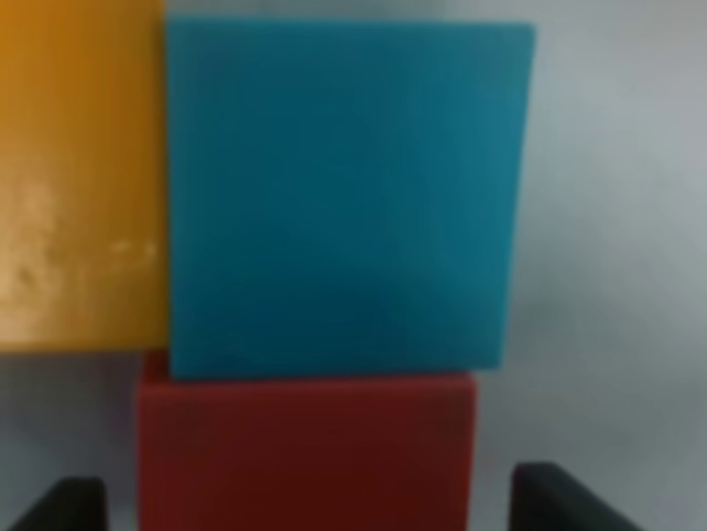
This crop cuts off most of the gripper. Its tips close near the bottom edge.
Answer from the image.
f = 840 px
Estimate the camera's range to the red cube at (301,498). About 10.2 centimeters.
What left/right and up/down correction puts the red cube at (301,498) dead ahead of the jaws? Right 0.1 centimeters, up 1.2 centimeters.
